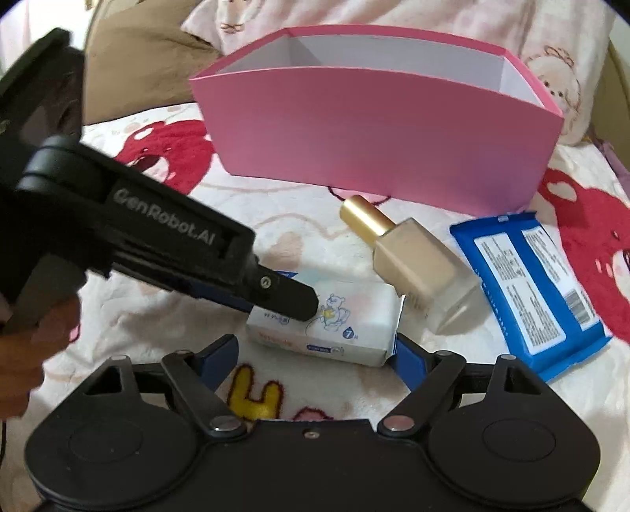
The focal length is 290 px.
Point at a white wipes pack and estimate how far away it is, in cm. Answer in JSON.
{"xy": [353, 326], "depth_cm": 12.8}
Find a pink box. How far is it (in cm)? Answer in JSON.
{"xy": [440, 119], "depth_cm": 14.4}
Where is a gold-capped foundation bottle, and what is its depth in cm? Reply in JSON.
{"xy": [410, 258], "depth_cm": 14.8}
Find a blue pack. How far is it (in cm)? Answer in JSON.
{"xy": [552, 327], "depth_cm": 11.5}
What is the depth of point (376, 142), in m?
0.177
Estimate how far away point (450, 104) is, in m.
0.133
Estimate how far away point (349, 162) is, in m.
0.200
